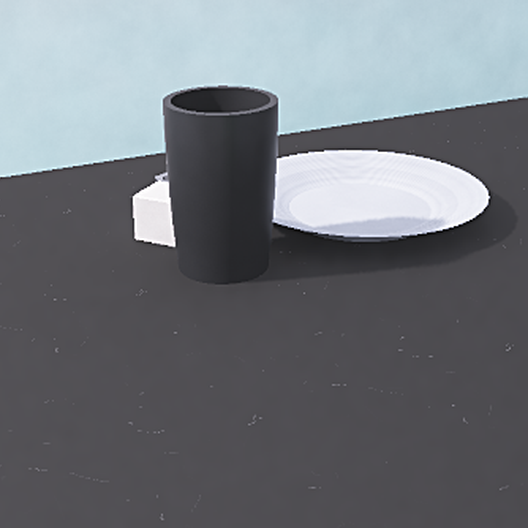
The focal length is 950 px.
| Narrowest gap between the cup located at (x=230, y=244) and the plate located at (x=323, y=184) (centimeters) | 1.1 centimeters |
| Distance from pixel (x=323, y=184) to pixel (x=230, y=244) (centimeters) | 18.1 centimeters |
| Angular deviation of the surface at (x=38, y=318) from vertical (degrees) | 90° |
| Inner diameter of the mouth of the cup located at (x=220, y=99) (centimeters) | 5.9 centimeters |
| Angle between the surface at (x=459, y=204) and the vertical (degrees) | 69° |
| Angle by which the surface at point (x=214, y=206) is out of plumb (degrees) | 3° |
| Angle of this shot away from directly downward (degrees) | 66° |
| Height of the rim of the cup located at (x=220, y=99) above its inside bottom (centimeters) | 9.8 centimeters |
